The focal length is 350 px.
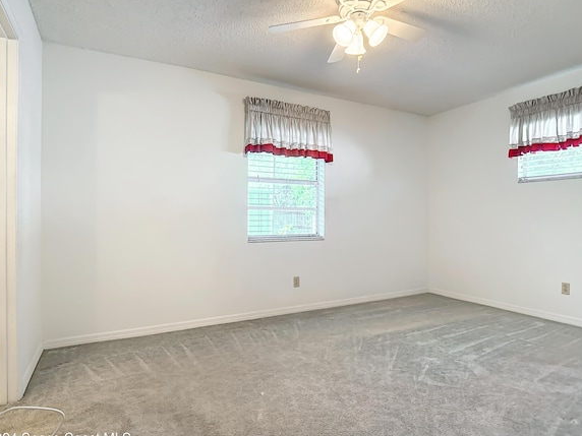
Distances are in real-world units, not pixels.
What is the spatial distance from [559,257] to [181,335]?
3.79 m

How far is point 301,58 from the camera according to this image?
310 centimetres

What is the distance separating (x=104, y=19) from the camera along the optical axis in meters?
2.53

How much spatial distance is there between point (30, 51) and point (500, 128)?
4.50 m

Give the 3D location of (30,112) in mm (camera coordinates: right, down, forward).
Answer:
(-1754, -712, 2373)

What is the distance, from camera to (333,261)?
4.11 m

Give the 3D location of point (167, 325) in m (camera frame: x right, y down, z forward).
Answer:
(-1.14, 1.00, 3.23)

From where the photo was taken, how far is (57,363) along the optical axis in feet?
8.26

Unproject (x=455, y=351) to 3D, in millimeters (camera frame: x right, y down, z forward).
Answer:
(1300, 1053, 2693)

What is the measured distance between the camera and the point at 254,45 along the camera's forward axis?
2.88 m

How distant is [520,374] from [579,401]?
14.4 inches

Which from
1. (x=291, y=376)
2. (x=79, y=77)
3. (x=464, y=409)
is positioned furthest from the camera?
(x=79, y=77)

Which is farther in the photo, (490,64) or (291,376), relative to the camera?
(490,64)

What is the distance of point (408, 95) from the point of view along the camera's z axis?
4.00 m

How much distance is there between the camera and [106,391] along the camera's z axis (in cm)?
211

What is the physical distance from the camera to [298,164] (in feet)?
13.1

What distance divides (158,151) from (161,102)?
464 mm

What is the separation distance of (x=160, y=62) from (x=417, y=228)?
372cm

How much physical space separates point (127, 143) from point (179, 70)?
2.83 feet

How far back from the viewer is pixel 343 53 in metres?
2.54

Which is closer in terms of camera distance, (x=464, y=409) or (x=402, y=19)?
(x=464, y=409)

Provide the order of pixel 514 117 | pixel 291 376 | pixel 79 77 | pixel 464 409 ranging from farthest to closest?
pixel 514 117
pixel 79 77
pixel 291 376
pixel 464 409

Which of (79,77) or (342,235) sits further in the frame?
(342,235)
